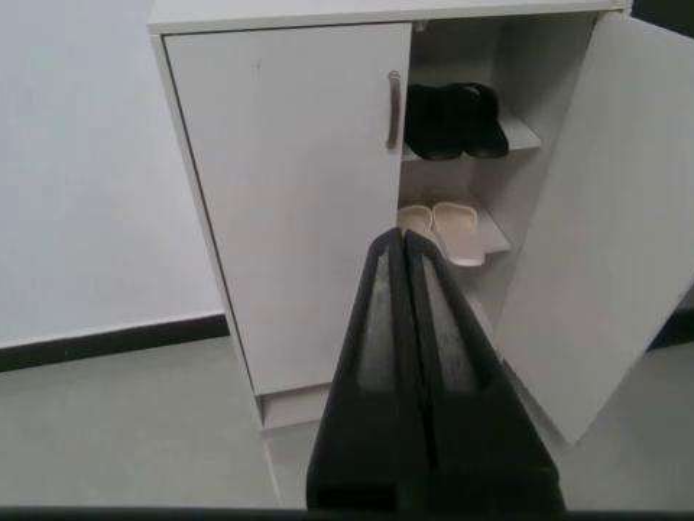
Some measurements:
Q: Please tell me whether the spot at <521, 216> or the spot at <479, 294> is farther from the camera. Answer in a sentence.
A: Comparing how far the spot at <521, 216> and the spot at <479, 294> are from the camera, the farther is the spot at <479, 294>.
Q: Estimate the camera's range to the spot at <540, 337>. Answer in mm. Answer in a sentence.
A: From the viewpoint of this photo, the spot at <540, 337> is 858 mm away.
Q: I need to know if the spot at <352, 249> is closer than 1000 mm to the camera. (Y/N)
A: Y
Q: For this image, determine the depth of the spot at <405, 62>. Answer in mm. Answer in a sentence.
A: The distance between the lens and the spot at <405, 62> is 502 mm.
